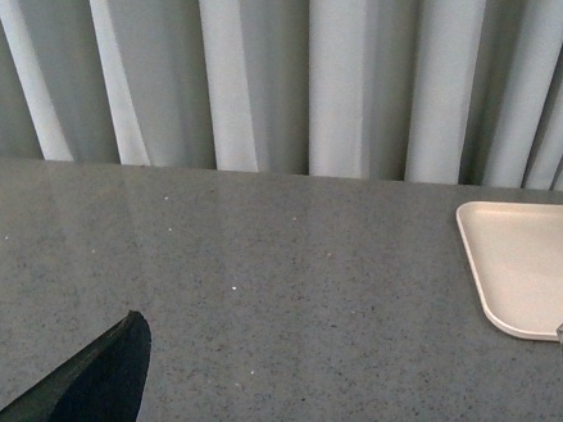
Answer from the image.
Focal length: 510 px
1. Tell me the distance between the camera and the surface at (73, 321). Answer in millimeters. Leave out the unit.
459
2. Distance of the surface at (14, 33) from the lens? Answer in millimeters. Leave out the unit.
646
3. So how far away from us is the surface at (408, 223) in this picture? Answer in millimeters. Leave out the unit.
596
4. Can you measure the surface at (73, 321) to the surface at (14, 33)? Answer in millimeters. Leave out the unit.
394
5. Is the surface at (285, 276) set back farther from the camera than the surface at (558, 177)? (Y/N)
N
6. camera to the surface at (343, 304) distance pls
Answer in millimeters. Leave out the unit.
471
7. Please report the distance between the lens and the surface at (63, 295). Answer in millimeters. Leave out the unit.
491
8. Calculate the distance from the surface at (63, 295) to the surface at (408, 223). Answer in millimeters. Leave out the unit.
376
